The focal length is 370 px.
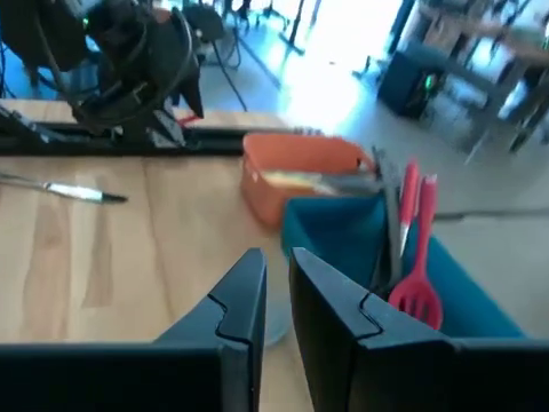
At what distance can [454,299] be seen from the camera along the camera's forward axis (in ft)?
1.552

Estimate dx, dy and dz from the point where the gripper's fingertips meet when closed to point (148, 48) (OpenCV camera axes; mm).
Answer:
(-122, -166, 232)

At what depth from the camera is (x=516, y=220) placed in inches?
100.37

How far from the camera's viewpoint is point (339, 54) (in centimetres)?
455.1

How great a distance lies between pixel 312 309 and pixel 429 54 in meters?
3.993

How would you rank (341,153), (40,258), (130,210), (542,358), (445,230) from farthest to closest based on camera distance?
(445,230)
(341,153)
(130,210)
(40,258)
(542,358)

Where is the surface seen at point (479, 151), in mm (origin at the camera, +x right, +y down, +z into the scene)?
(1791, -476, 3371)

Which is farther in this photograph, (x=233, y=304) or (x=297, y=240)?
(x=297, y=240)

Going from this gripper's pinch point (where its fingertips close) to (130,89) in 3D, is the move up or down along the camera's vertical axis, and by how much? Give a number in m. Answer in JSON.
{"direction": "up", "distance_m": 0.133}

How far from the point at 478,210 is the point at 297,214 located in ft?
7.980

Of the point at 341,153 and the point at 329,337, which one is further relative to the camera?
the point at 341,153

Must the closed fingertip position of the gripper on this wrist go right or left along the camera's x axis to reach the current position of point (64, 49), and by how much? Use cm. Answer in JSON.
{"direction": "left", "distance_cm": 16.5}

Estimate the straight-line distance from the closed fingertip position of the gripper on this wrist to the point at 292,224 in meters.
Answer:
0.362

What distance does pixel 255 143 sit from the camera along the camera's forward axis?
1.909 ft

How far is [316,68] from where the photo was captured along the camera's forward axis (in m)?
4.171

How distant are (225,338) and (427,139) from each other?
3577mm

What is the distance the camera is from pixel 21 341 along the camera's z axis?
1.063 feet

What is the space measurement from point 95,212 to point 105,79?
0.197 m

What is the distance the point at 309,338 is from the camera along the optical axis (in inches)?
3.51

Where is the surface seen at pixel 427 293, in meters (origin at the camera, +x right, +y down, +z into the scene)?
(0.175, 0.101, 0.442)

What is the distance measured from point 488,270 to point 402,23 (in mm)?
3174

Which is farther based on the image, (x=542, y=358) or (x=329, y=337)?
(x=329, y=337)

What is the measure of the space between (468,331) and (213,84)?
9.838 ft

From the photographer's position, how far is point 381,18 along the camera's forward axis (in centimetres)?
436.9

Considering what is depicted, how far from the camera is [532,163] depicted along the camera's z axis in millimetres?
3401

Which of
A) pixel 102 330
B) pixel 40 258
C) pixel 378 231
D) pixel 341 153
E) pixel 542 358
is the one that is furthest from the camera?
pixel 341 153

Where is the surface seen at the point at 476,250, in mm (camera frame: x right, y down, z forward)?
(1141, 250, 2187)
